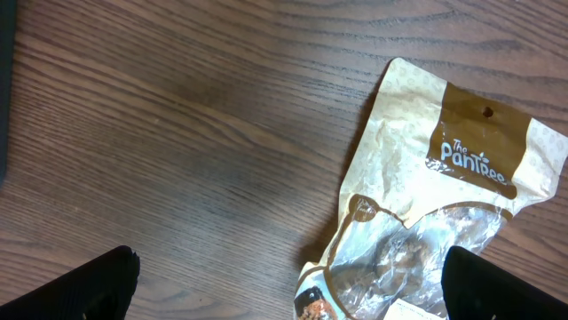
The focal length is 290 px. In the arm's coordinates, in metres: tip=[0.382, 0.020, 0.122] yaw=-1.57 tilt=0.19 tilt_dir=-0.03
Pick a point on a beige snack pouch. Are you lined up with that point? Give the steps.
Beige snack pouch: at (458, 161)
Spot straight below the gripper: (283, 161)
Gap right in the picture ~ 0.118 m
Gap up in the picture ~ 0.008 m
Picture right, in the arm's axes = (cos(yaw), sin(yaw)) = (cos(-1.57), sin(-1.57)) = (0.001, -1.000)
Picture up, in the arm's axes = (-sin(yaw), cos(yaw)) = (1.000, 0.001)
Move = gap right * picture right + gap up * picture up = 0.118 * (0.001, -1.000) + 0.008 * (1.000, 0.001) = (0.008, -0.118) m
New position = tip + move = (0.382, 0.020) + (0.008, -0.118) = (0.390, -0.098) m
Length of the move = sqrt(0.008**2 + (-0.118)**2) = 0.118 m
Lined up (within 0.02 m)? 0.118 >= 0.02, so no
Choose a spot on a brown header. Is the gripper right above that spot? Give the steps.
Brown header: at (477, 140)
Spot straight below the gripper: (283, 161)
Gap right in the picture ~ 0.133 m
Gap up in the picture ~ 0.021 m
Picture right, in the arm's axes = (cos(yaw), sin(yaw)) = (cos(-1.57), sin(-1.57)) = (0.001, -1.000)
Picture up, in the arm's axes = (-sin(yaw), cos(yaw)) = (1.000, 0.001)
Move = gap right * picture right + gap up * picture up = 0.133 * (0.001, -1.000) + 0.021 * (1.000, 0.001) = (0.021, -0.133) m
New position = tip + move = (0.382, 0.020) + (0.021, -0.133) = (0.403, -0.113) m
Length of the move = sqrt(0.021**2 + (-0.133)**2) = 0.135 m
Lined up (within 0.02 m)? 0.135 >= 0.02, so no
